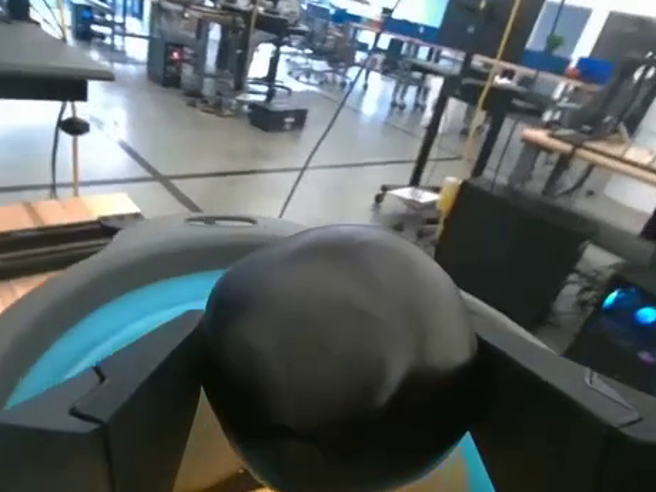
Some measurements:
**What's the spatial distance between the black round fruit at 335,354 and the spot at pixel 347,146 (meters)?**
~4.260 m

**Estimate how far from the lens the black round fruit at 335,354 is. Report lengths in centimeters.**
~7.9 cm

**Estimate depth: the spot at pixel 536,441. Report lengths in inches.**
~3.0 in

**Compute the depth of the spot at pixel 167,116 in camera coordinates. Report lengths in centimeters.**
~391.9 cm

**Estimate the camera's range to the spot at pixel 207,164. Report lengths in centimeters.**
~317.9 cm

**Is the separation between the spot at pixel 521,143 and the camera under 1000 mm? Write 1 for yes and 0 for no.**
0

